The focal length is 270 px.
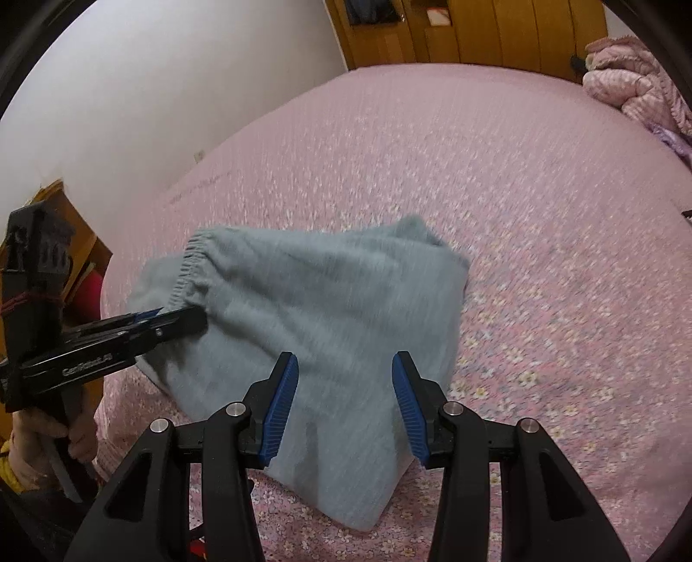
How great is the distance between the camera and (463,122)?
0.34 m

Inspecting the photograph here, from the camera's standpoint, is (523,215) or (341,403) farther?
(523,215)

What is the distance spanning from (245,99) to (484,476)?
2.18 meters

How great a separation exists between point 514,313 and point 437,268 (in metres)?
0.06

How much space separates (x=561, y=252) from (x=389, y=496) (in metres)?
0.22

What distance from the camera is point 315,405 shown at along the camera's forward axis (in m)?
0.15

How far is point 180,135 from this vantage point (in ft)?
3.85

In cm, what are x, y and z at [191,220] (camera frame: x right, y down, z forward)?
(-24.5, -11.5, 35.8)

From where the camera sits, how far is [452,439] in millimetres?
65

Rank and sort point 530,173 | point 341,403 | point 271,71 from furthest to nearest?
point 271,71 → point 530,173 → point 341,403

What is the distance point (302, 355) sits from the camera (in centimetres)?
16.7

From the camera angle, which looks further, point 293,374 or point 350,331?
point 350,331

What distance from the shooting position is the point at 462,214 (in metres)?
0.22

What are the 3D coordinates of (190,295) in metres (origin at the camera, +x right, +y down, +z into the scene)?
(-0.135, 0.002, 0.202)

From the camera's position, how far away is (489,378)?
0.451 ft

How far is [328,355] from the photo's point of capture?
164 mm

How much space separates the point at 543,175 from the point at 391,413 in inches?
11.87
